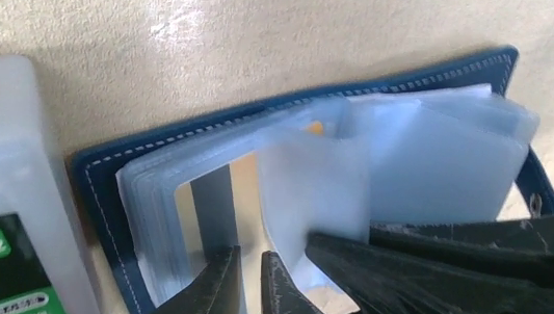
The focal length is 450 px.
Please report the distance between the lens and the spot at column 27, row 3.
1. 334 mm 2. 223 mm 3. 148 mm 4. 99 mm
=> 4
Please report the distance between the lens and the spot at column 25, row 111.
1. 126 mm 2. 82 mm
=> 2
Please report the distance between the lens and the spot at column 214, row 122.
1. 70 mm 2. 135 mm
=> 2
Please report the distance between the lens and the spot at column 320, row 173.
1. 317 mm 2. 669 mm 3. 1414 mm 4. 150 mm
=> 4
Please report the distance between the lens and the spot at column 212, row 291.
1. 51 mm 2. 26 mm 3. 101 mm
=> 3
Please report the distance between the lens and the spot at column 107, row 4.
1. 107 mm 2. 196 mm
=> 1
